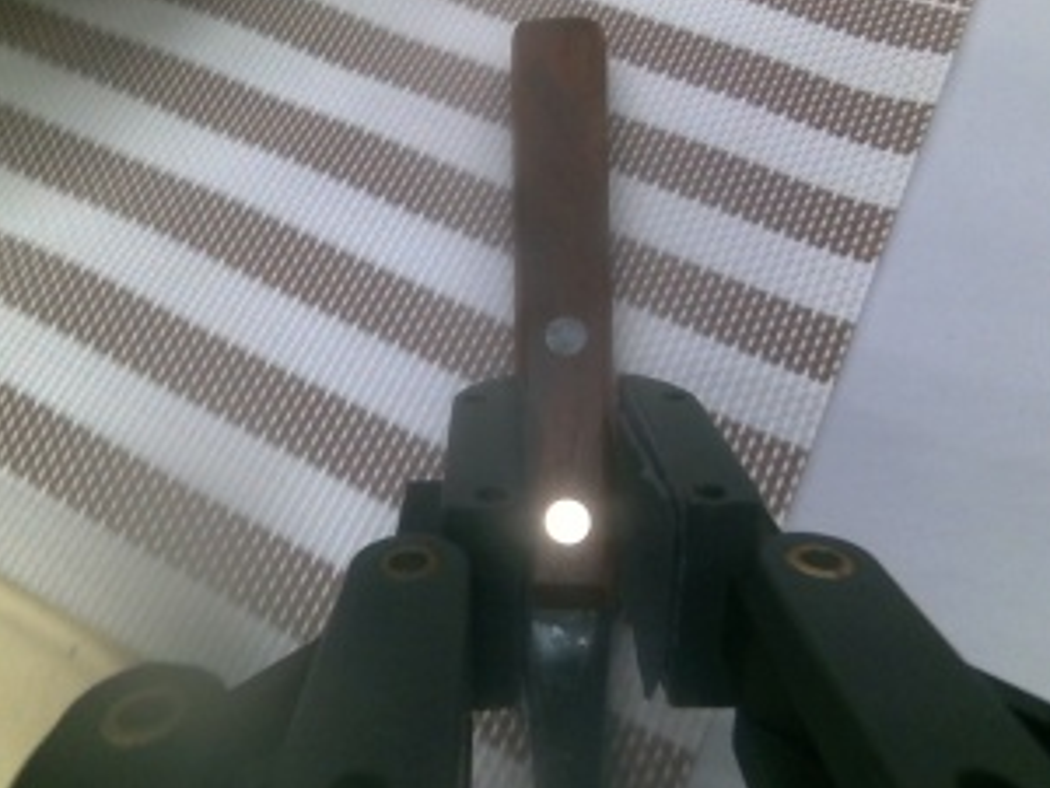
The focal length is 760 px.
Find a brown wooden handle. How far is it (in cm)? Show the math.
Position in the image: (558, 92)
Edges: (516, 312), (610, 311)
Apparent size = √((610 − 516)² + (312 − 311)²) = 94 px
True size ≈ 1.2 cm
Distance from the camera = focal length × true size / apparent size = 760 × 1.2 / 94 = 9.7 cm
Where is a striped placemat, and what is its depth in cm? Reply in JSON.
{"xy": [138, 197], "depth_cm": 13.3}
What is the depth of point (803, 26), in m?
0.14
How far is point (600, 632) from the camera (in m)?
0.08
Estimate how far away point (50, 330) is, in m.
0.13
